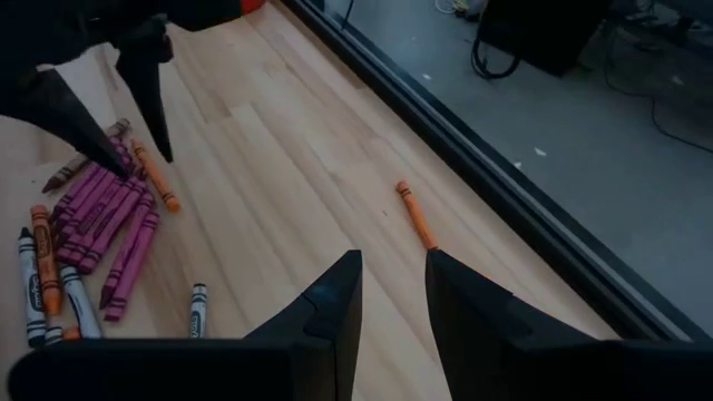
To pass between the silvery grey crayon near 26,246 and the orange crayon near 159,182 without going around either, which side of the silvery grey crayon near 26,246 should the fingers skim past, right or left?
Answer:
Right
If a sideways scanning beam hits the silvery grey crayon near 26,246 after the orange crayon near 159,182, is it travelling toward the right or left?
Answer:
Left
